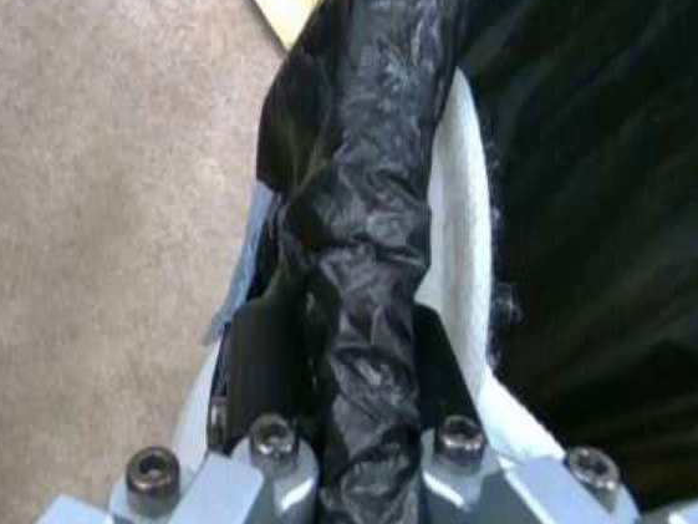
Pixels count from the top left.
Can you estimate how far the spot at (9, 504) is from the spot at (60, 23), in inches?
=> Roughly 13.3 in.
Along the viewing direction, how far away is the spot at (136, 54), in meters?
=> Estimated at 0.577 m.
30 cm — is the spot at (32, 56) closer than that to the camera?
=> Nope.
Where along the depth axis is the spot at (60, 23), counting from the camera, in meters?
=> It's about 0.547 m away.
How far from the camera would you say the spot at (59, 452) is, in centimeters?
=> Roughly 40.4 cm.
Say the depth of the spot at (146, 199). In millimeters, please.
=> 519 mm, roughly.
